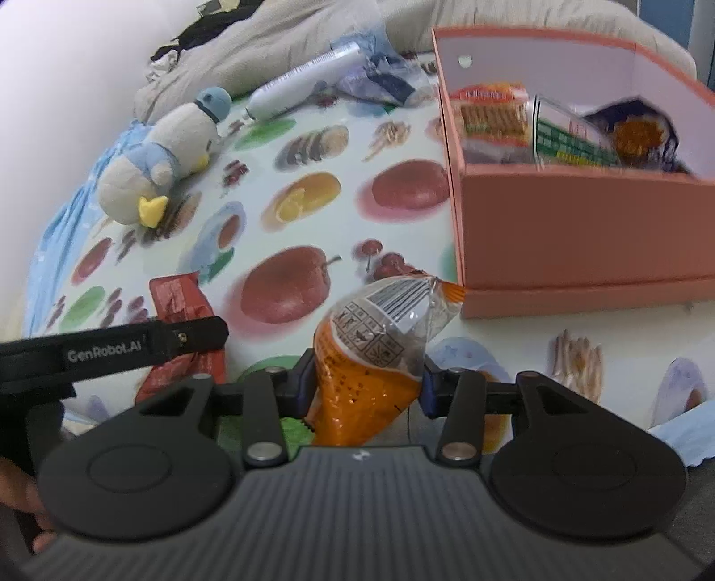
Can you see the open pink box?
Yes.
